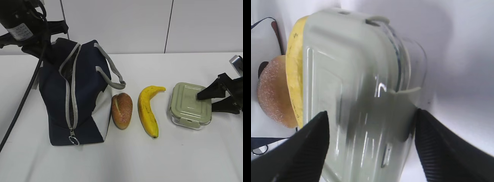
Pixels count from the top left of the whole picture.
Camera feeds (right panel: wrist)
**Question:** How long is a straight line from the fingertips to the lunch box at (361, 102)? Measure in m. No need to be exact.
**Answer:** roughly 0.02 m

